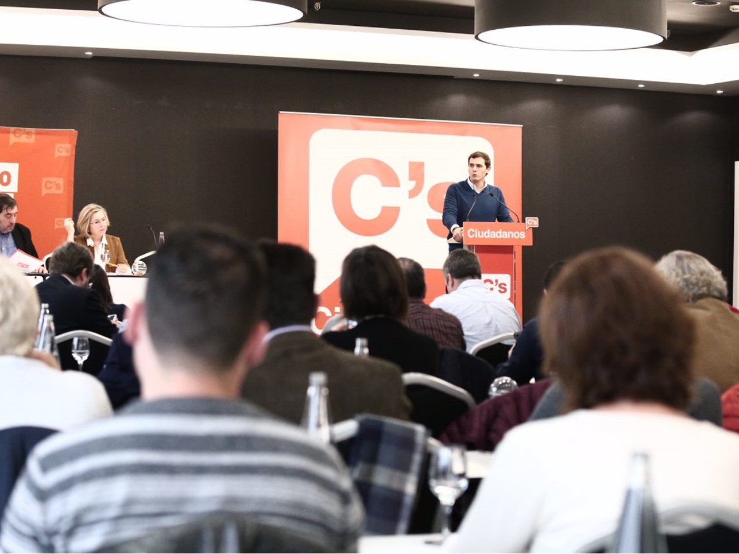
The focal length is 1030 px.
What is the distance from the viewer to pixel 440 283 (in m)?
11.2

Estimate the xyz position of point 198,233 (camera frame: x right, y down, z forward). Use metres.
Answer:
(-0.24, -0.06, 1.44)

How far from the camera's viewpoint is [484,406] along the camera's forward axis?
3.11 metres

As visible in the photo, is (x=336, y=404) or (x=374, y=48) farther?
(x=374, y=48)

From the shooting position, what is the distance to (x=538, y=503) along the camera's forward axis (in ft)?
5.50

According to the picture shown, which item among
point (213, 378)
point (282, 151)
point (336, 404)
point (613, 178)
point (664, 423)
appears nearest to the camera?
point (213, 378)

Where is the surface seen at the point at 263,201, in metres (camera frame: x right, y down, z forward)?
(-1.16, -0.83, 11.27)

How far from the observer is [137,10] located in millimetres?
7769

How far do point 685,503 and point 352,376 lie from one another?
1.30m

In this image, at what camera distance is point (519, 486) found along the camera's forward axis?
167 cm

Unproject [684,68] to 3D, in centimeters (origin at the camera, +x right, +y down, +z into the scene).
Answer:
(370, -245, 1213)

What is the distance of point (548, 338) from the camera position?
1807mm

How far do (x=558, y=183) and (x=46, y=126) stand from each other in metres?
5.88

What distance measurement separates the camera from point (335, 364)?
262 cm

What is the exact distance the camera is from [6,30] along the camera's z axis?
9.80 meters

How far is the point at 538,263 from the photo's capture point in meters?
12.3

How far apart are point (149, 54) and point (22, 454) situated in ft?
28.5

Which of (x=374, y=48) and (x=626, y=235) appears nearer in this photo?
(x=374, y=48)

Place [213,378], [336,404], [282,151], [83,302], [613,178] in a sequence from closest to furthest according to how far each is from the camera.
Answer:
[213,378]
[336,404]
[83,302]
[282,151]
[613,178]

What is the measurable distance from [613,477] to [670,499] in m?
0.18

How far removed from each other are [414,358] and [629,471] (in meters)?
2.03

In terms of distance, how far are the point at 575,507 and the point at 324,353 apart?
1.07m

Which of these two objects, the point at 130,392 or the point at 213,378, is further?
the point at 130,392
